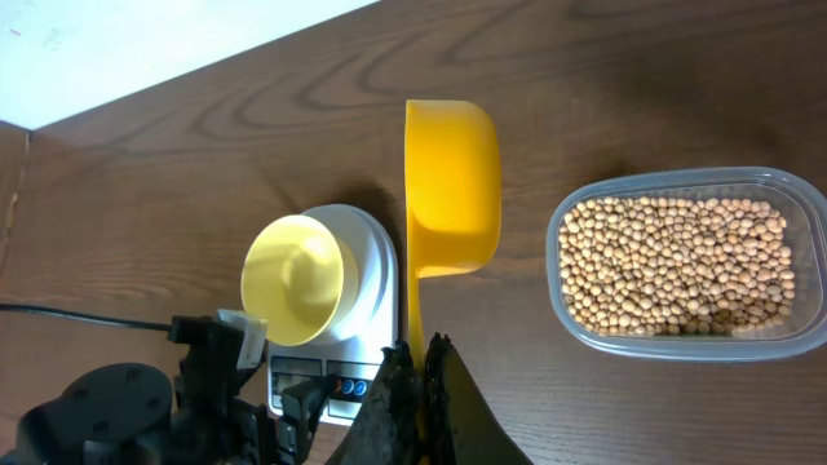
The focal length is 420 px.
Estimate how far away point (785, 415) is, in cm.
28.5
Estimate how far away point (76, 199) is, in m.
0.73
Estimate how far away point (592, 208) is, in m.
0.30
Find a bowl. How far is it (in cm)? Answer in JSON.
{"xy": [753, 182], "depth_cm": 26.2}
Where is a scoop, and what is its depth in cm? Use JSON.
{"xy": [452, 153], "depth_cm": 10.8}
